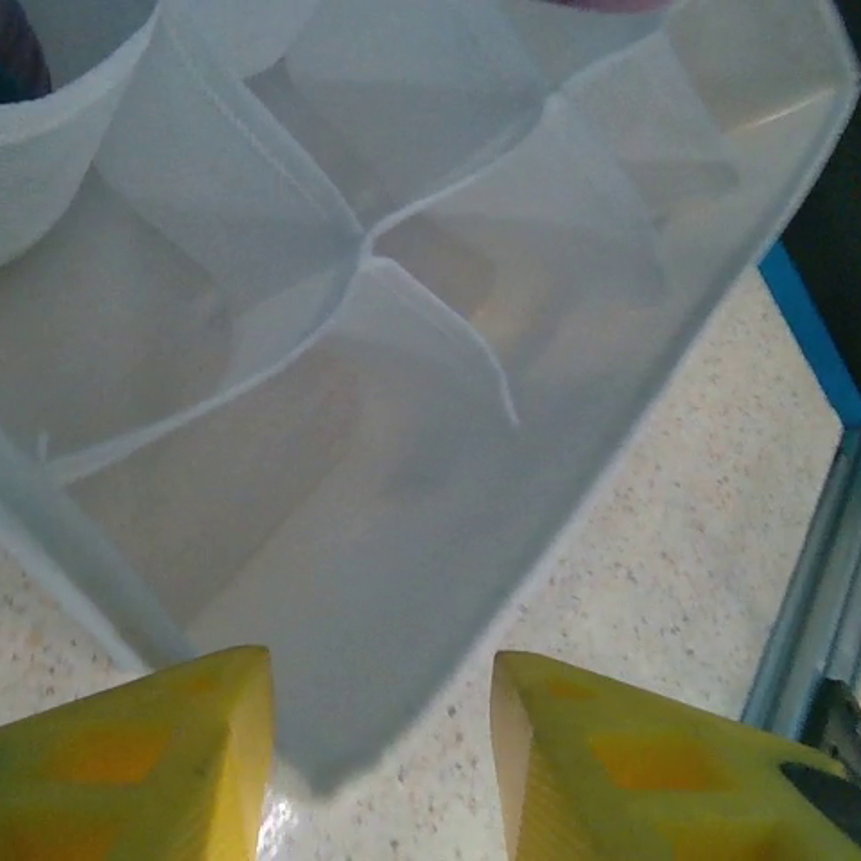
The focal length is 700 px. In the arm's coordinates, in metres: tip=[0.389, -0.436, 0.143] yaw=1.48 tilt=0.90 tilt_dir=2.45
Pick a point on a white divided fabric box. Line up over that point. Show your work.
White divided fabric box: at (277, 323)
Going straight down, the gripper lands at: (123, 636)
Offset right in the image ≈ 0.031 m
Offset up in the image ≈ 0.090 m
Image right, in the arm's axes = (cos(yaw), sin(yaw)) = (cos(1.48), sin(1.48)) = (0.091, 0.996)
Image up, in the arm's axes = (-sin(yaw), cos(yaw)) = (-0.996, 0.091)
Move = offset right * image right + offset up * image up = 0.031 * (0.091, 0.996) + 0.090 * (-0.996, 0.091) = (-0.087, 0.039) m
New position = tip + move = (0.389, -0.436) + (-0.087, 0.039) = (0.302, -0.397) m
Length of the move = sqrt((-0.087)^2 + 0.039^2) = 0.095 m
Lined up already (within 0.02 m)? 0.095 >= 0.02, so no
